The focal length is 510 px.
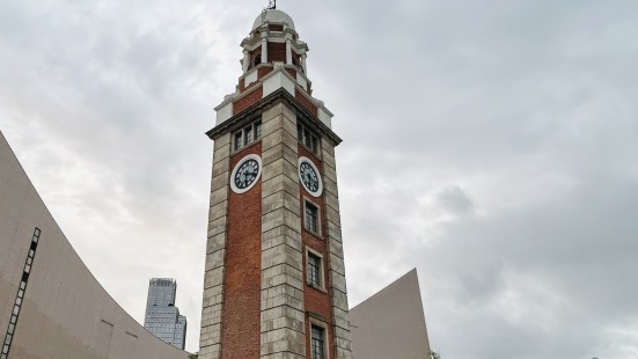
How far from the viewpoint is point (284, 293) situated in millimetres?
17524

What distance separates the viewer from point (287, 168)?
67.5 ft

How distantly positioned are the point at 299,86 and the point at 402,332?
168ft

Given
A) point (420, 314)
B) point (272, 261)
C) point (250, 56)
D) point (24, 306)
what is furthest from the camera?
point (420, 314)

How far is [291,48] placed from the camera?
26614mm

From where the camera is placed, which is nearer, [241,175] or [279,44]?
[241,175]

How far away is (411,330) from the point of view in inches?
2677

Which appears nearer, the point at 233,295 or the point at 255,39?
the point at 233,295

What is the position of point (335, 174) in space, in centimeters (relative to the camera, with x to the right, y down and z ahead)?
(64, -20, 2424)

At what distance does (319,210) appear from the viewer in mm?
22023

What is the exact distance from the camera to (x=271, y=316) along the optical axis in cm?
1739

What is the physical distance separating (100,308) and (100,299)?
0.83 metres

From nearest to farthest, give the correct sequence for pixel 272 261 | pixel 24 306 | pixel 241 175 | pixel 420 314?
pixel 272 261 < pixel 241 175 < pixel 24 306 < pixel 420 314

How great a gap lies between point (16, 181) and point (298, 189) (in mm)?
23536

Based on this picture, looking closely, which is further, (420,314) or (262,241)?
(420,314)

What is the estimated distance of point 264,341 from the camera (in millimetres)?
17123

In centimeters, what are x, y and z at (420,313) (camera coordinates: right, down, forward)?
(1328, 1796, 6922)

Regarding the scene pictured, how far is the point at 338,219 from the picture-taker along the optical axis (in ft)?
74.9

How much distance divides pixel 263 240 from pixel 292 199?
79.0 inches

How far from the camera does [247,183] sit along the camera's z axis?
70.2 feet

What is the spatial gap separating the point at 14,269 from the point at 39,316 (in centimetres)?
447

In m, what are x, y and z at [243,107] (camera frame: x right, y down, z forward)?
(-3.61, -3.34, 23.99)

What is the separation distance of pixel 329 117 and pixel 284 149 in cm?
547
